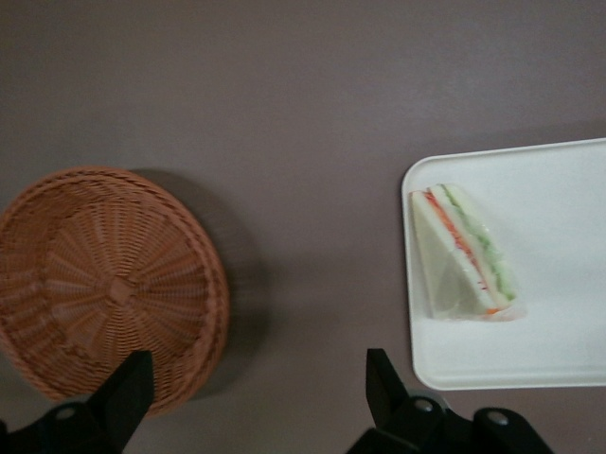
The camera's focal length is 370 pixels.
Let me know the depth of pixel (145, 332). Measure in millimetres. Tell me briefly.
In camera coordinates, pixel (145, 332) has a depth of 448 mm.
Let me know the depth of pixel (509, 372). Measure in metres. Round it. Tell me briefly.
The estimated depth of pixel (509, 372) from the camera is 0.41 m.
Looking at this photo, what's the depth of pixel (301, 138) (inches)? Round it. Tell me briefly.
From where the picture was taken, pixel (301, 138) is about 16 in away.
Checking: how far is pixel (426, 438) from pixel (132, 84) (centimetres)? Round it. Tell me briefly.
The estimated distance from pixel (132, 84) to pixel (426, 438) is 46 cm.
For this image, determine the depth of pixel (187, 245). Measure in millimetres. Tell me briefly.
The range from the camera to pixel (187, 245) is 422 mm.
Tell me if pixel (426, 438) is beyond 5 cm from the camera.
Yes.
